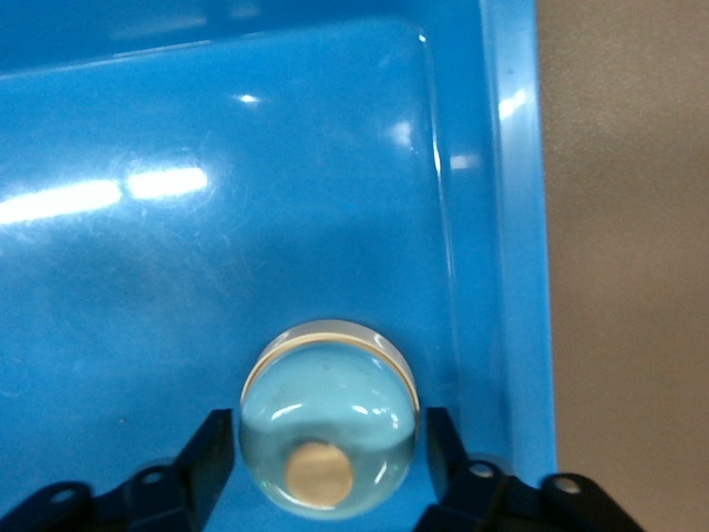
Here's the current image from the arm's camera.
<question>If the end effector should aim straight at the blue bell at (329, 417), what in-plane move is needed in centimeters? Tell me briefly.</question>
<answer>Move 0.2 cm right and 1.9 cm up.</answer>
